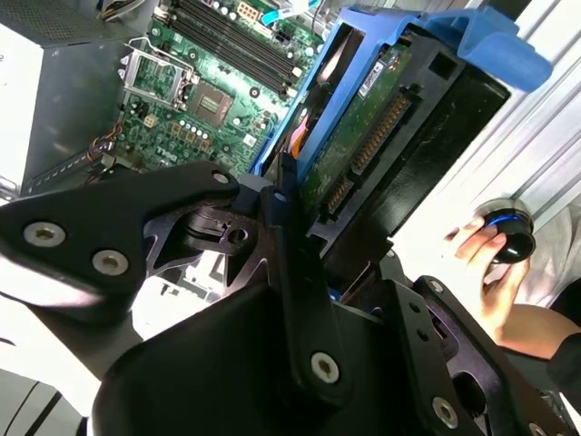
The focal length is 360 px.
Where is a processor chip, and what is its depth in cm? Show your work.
Pixel: (211, 104)
Opposite edges: (194, 95), (226, 113)
Apparent size = sqrt((226 - 194)^2 + (113 - 95)^2) = 37 px
True size ≈ 4.0 cm
Distance from the camera = focal length * true size / apparent size = 360 * 4.0 / 37 = 38.9 cm
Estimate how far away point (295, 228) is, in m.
0.111
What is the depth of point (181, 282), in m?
0.346
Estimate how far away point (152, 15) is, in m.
0.352
